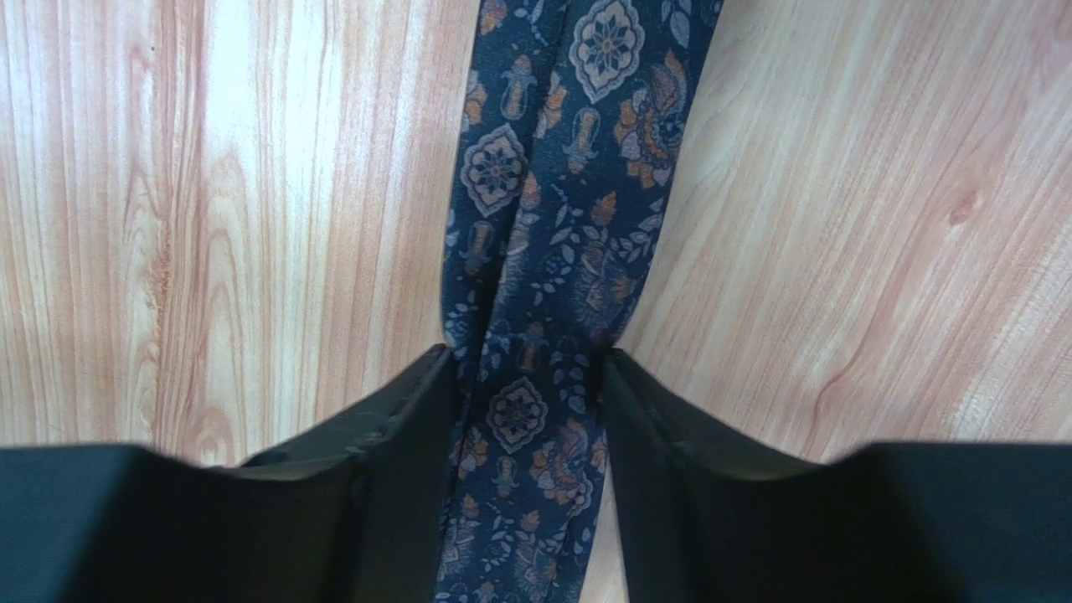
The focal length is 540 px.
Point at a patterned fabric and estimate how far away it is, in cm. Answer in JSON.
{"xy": [586, 64], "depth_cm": 11.6}
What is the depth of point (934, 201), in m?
0.14
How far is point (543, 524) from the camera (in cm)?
15.0
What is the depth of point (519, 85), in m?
0.12
